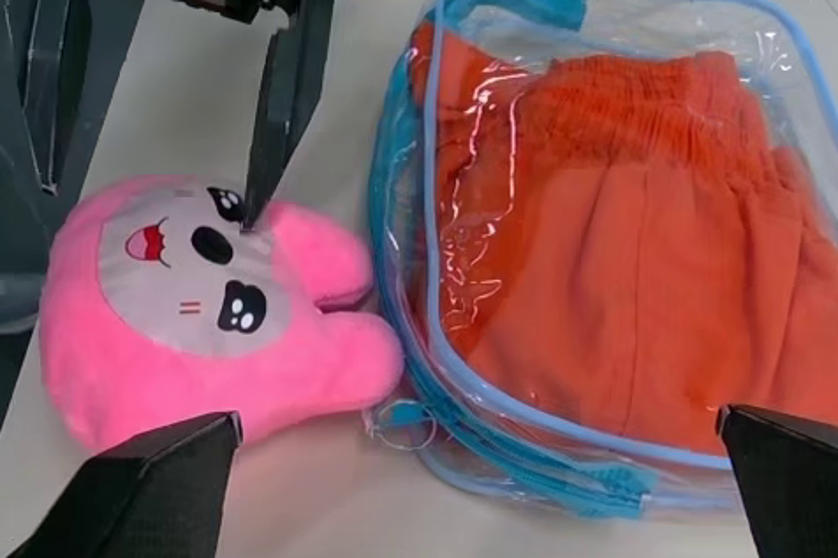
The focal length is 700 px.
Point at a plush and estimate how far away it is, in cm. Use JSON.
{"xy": [176, 314], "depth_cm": 17.8}
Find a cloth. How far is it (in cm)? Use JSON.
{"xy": [646, 275], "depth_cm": 23.2}
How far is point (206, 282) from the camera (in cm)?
18.4
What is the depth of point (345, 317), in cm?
20.2
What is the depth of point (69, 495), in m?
0.069
